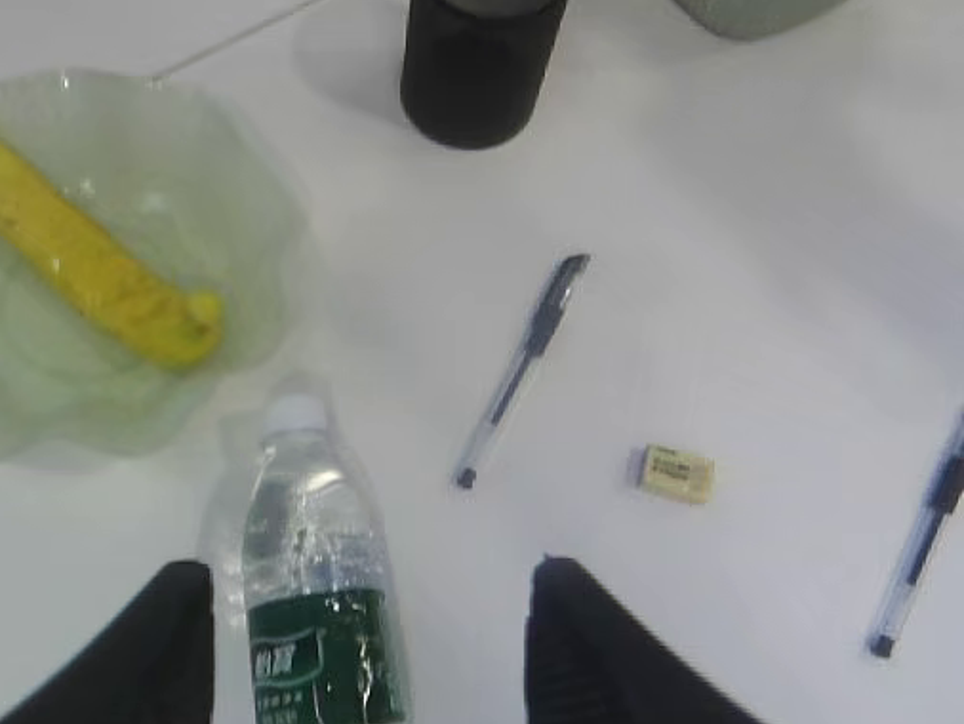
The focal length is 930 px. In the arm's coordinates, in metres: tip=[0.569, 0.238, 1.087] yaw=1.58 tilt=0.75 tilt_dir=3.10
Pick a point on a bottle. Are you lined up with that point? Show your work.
Bottle: pixel (326, 663)
Where the gripper would land if lowered straight down: (329, 710)
Offset right in the picture: about -0.001 m
Offset up in the picture: about 0.017 m
Picture right, in the arm's axes = (cos(yaw), sin(yaw)) = (cos(1.58), sin(1.58)) = (-0.009, 1.000)
Picture up, in the arm's axes = (-sin(yaw), cos(yaw)) = (-1.000, -0.009)
Move = offset right * picture right + offset up * picture up = -0.001 * (-0.009, 1.000) + 0.017 * (-1.000, -0.009) = (-0.017, -0.001) m
Target = tip + move = (0.569, 0.238) + (-0.017, -0.001) = (0.552, 0.237) m
Length of the move = sqrt((-0.017)^2 + (-0.001)^2) = 0.017 m
Lined up (within 0.02 m)? 0.017 < 0.02, so yes
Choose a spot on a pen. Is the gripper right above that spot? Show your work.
Pen: pixel (551, 307)
Where the gripper would land if lowered straight down: (329, 710)
Offset right in the picture: about 0.115 m
Offset up in the picture: about 0.205 m
Picture right, in the arm's axes = (cos(yaw), sin(yaw)) = (cos(1.58), sin(1.58)) = (-0.009, 1.000)
Picture up, in the arm's axes = (-sin(yaw), cos(yaw)) = (-1.000, -0.009)
Move = offset right * picture right + offset up * picture up = 0.115 * (-0.009, 1.000) + 0.205 * (-1.000, -0.009) = (-0.206, 0.113) m
Target = tip + move = (0.569, 0.238) + (-0.206, 0.113) = (0.363, 0.351) m
Length of the move = sqrt((-0.206)^2 + 0.113^2) = 0.235 m
Lined up (within 0.02 m)? 0.235 >= 0.02, so no
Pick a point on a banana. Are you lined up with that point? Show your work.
Banana: pixel (166, 324)
Where the gripper would land if lowered straight down: (329, 710)
Offset right in the picture: about -0.077 m
Offset up in the picture: about 0.167 m
Picture right, in the arm's axes = (cos(yaw), sin(yaw)) = (cos(1.58), sin(1.58)) = (-0.009, 1.000)
Picture up, in the arm's axes = (-sin(yaw), cos(yaw)) = (-1.000, -0.009)
Move = offset right * picture right + offset up * picture up = -0.077 * (-0.009, 1.000) + 0.167 * (-1.000, -0.009) = (-0.166, -0.079) m
Target = tip + move = (0.569, 0.238) + (-0.166, -0.079) = (0.403, 0.159) m
Length of the move = sqrt((-0.166)^2 + (-0.079)^2) = 0.184 m
Lined up (within 0.02 m)? 0.184 >= 0.02, so no
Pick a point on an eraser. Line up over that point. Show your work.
Eraser: pixel (679, 477)
Where the gripper would land if lowered straight down: (329, 710)
Offset right in the picture: about 0.169 m
Offset up in the picture: about 0.111 m
Picture right, in the arm's axes = (cos(yaw), sin(yaw)) = (cos(1.58), sin(1.58)) = (-0.009, 1.000)
Picture up, in the arm's axes = (-sin(yaw), cos(yaw)) = (-1.000, -0.009)
Move = offset right * picture right + offset up * picture up = 0.169 * (-0.009, 1.000) + 0.111 * (-1.000, -0.009) = (-0.113, 0.168) m
Target = tip + move = (0.569, 0.238) + (-0.113, 0.168) = (0.456, 0.406) m
Length of the move = sqrt((-0.113)^2 + 0.168^2) = 0.202 m
Lined up before moving (within 0.02 m)? 0.202 >= 0.02, so no
